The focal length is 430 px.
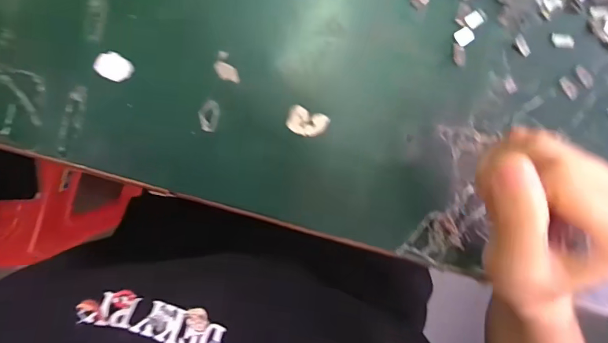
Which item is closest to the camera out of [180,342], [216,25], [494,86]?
[180,342]

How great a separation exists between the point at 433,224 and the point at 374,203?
61 mm

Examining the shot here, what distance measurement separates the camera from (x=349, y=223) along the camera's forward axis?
0.381m

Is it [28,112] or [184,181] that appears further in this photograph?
[184,181]

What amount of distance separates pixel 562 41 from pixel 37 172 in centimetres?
58.7

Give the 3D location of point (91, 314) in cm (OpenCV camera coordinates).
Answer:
(-11.6, 7.7, 23.5)

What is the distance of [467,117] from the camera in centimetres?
30.9

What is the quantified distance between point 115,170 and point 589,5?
0.358 meters

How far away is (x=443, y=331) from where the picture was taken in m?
0.627

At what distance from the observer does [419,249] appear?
1.051ft

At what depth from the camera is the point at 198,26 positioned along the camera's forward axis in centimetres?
33.4

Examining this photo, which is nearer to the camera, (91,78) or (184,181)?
(91,78)

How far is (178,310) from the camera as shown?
0.256 metres

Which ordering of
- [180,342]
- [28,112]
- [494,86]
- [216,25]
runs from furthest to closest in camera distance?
1. [216,25]
2. [494,86]
3. [28,112]
4. [180,342]

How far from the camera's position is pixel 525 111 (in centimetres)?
31.3

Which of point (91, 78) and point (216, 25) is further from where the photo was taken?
point (216, 25)

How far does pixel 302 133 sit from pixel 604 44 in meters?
0.224

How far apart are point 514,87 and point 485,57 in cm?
3.0

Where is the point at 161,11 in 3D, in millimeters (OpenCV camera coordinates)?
(-109, -121, 313)

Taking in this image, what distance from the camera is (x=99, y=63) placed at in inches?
10.90

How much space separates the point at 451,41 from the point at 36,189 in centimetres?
53.0

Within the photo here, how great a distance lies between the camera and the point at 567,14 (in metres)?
0.303

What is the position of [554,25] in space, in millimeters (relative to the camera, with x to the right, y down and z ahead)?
(176, -103, 304)
